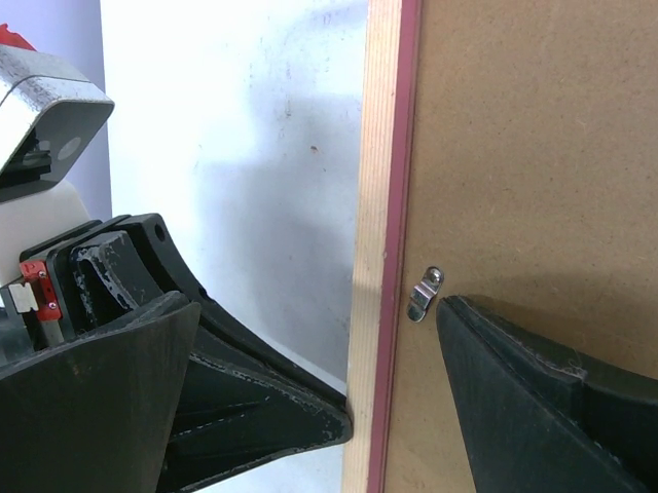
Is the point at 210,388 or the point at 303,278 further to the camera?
the point at 303,278

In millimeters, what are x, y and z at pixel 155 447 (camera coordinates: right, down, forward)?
(-45, 52, 114)

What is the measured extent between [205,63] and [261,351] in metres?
0.191

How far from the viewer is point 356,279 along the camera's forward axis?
175 mm

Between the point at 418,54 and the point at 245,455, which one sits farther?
the point at 245,455

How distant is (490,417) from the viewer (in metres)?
0.105

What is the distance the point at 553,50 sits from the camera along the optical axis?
118mm

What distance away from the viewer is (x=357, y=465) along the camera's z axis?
188mm

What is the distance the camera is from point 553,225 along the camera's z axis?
124 mm

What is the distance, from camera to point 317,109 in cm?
20.4

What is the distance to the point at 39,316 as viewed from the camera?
13.8 centimetres

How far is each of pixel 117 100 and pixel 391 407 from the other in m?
0.371

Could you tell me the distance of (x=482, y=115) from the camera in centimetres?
13.5

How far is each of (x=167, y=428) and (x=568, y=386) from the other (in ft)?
0.335

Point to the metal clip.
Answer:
[425,293]

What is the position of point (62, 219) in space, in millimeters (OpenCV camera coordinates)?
(-97, -10, 160)

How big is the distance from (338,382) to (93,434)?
0.145 m

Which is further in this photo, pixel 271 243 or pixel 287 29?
pixel 271 243
